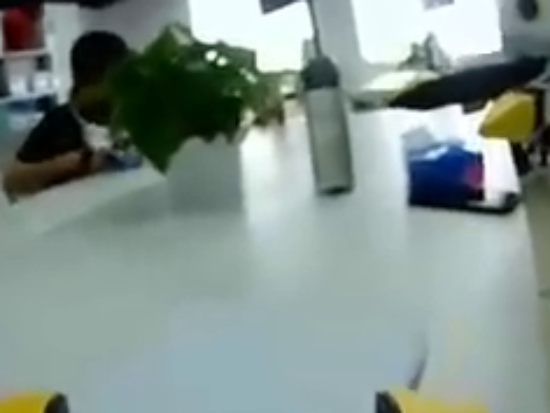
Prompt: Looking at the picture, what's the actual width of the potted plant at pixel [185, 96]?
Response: 0.242 meters, roughly.

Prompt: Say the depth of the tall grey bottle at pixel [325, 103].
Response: Depth: 0.816 meters.

